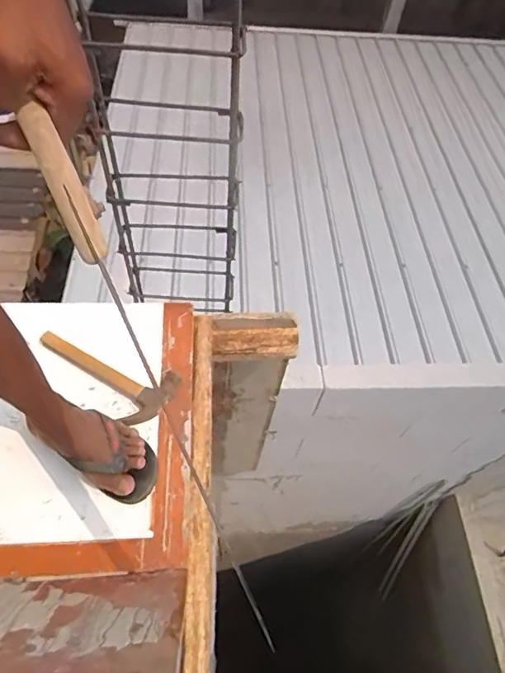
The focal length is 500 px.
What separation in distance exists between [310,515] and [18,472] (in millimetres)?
2028

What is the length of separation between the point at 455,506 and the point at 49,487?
2.080 meters

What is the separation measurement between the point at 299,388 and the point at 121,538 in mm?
674

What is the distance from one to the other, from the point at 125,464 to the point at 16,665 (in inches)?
11.82

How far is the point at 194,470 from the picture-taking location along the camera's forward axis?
80.6cm

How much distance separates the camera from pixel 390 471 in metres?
2.099

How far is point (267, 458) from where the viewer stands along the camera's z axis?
1.784 m

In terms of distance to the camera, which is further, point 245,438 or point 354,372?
point 245,438

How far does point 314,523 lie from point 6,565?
2.150 m

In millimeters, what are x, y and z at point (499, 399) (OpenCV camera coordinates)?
(714, 182, 1431)

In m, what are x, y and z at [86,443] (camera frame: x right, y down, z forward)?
(-0.255, 0.164, 0.760)

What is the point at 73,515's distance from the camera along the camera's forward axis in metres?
0.746

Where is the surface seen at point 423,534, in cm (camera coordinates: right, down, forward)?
(89.3, 103.1, 258.3)

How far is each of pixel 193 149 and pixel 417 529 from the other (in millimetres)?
2485

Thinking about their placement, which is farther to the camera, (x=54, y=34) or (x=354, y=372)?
(x=354, y=372)

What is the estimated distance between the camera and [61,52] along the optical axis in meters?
0.328

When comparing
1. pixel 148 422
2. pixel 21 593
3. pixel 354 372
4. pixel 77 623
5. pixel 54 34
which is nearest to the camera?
pixel 54 34

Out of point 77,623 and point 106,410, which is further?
point 106,410

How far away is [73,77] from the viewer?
1.120 ft

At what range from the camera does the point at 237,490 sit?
2.153 meters

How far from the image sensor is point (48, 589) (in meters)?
0.664

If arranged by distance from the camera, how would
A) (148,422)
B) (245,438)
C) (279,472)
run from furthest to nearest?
(279,472) → (245,438) → (148,422)

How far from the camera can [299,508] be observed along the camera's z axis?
2.437 metres
